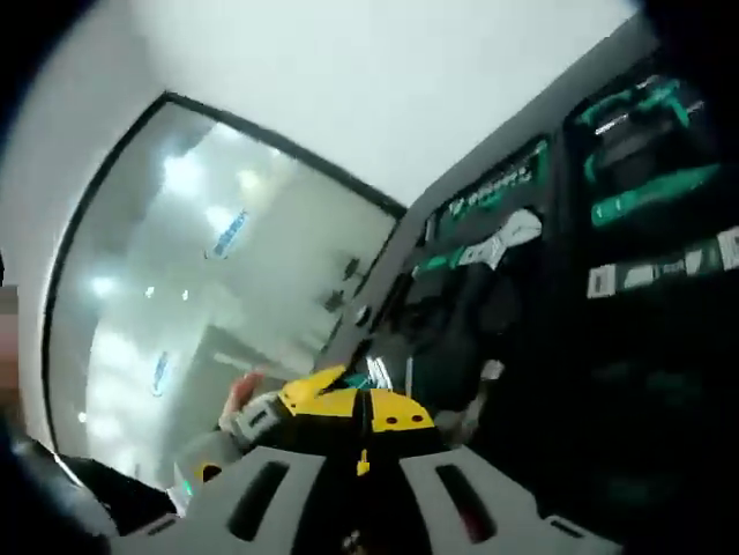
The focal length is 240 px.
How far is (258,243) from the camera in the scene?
84.8 cm

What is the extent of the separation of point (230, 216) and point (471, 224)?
88.5 cm

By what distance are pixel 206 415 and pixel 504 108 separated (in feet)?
4.475

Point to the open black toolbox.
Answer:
(647, 383)

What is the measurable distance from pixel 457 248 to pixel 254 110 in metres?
1.003

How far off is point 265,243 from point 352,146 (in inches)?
18.74

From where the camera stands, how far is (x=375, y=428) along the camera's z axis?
74mm

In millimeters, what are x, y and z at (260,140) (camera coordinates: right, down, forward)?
(-468, -599, 883)

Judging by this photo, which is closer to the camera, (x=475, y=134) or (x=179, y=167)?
(x=475, y=134)

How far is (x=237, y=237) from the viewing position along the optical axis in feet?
2.715

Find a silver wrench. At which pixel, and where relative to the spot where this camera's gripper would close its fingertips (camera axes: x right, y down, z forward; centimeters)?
(499, 249), offset (9.5, -7.7, 4.7)

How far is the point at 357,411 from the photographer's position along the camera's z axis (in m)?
0.090

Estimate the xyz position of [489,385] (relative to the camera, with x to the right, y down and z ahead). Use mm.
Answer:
(68, 60, 114)

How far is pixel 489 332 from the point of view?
0.458ft

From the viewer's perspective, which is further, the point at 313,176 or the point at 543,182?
the point at 313,176

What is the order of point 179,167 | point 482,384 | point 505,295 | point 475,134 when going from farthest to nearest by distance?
point 179,167 > point 475,134 > point 505,295 > point 482,384

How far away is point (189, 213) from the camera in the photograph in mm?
780

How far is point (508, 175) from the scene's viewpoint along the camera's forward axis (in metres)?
0.217

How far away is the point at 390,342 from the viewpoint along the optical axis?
0.276 metres
